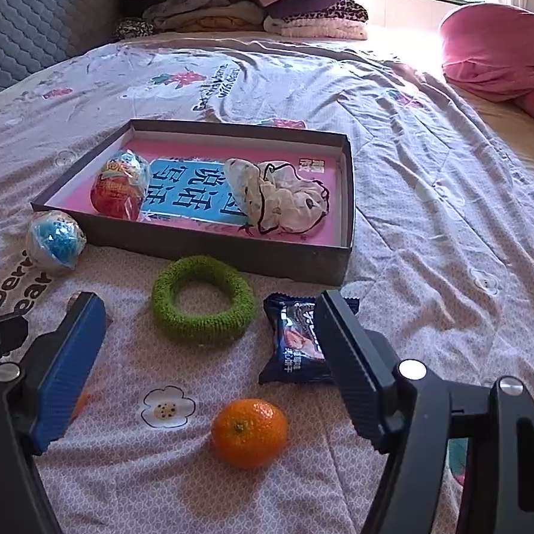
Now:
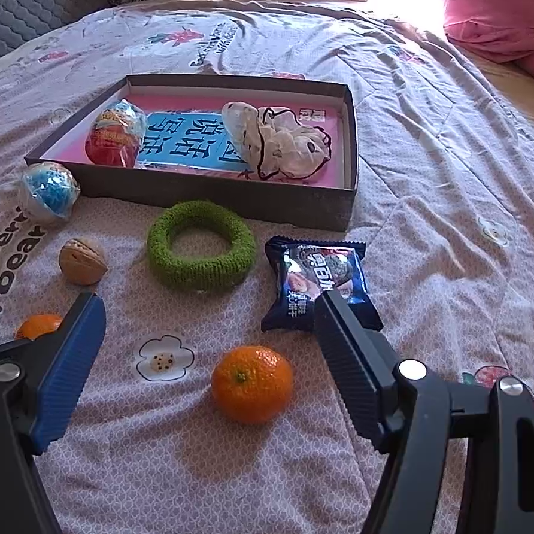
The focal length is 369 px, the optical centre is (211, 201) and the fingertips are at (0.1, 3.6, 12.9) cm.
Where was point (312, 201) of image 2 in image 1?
[309, 258]
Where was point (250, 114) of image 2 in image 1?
[252, 172]
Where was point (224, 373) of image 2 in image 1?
[224, 424]
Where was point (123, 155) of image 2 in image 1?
[127, 207]
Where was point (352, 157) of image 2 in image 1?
[349, 209]
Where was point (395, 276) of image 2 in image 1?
[386, 330]
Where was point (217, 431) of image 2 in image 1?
[216, 475]
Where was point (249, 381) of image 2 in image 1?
[247, 431]
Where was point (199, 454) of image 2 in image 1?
[199, 495]
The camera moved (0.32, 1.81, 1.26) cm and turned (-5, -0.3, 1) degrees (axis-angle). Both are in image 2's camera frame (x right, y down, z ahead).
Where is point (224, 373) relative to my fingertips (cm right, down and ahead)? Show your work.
Same point in image 1: (224, 424)
Lens distortion: too large to triangulate
Depth by eye ~ 16.4 cm
Right of the camera ~ 0.6 cm
Down from the camera ~ 8.3 cm
Offset = (right, down, depth) - fingertips = (0.6, 8.3, 16.4) - (0.1, 3.6, 12.9) = (0.5, 4.7, 3.5) cm
Between the fingers? no
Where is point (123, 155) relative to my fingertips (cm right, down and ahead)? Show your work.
Same point in image 1: (127, 207)
Lens distortion: small
With the camera's turn undone = (127, 207) rotated by (5, 0.3, -1) degrees = (129, 176)
Disparity in y = 176 - 155 = 21 px
Pixels from centre = 176 - 201 = -25 px
Depth = (focal length * move down - pixels from centre * move ahead) / disparity = (369 * 1.81 - (-25) * 1.26) / 21 = (667.89 - (-31.5)) / 21 = 699.39 / 21 = 33.3 cm
Right of the camera ~ -8.2 cm
Down from the camera ~ -4.2 cm
Offset = (right, down, depth) - fingertips = (-8.2, -4.2, 33.3) - (0.1, 3.6, 12.9) = (-8.3, -7.8, 20.4) cm
Between the fingers? no
